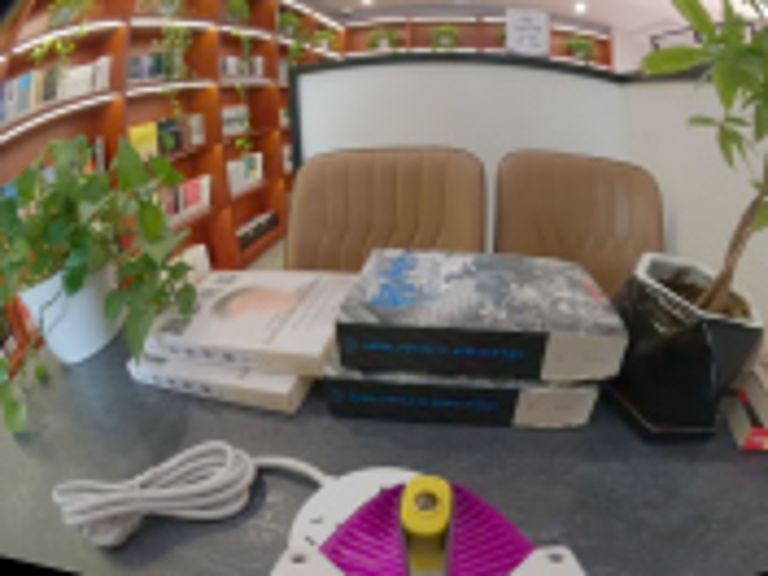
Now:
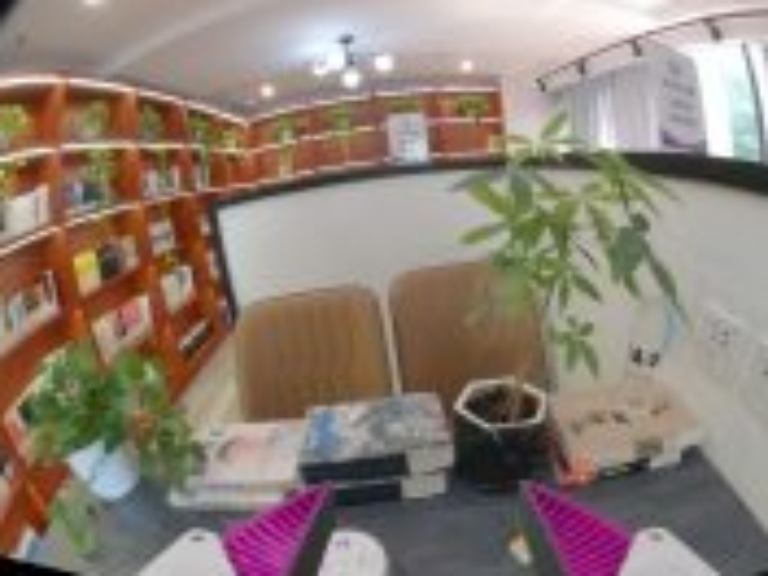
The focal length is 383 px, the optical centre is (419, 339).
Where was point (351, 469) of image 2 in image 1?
[434, 348]
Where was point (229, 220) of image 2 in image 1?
[310, 86]
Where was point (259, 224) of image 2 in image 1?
[344, 94]
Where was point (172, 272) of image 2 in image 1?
[241, 157]
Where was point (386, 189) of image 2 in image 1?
[498, 77]
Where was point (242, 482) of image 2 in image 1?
[234, 349]
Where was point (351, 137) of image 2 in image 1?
hidden
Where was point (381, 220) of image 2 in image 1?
[488, 108]
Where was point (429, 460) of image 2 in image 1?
[580, 358]
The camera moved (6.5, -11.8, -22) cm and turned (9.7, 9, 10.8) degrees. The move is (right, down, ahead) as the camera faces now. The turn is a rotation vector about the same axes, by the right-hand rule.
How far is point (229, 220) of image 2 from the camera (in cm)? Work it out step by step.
In image 1: (310, 86)
Lens distortion: too large to triangulate
Estimated depth ≈ 135.1 cm
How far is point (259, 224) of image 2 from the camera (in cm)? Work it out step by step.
In image 1: (344, 94)
Lens distortion: too large to triangulate
Estimated depth ≈ 137.4 cm
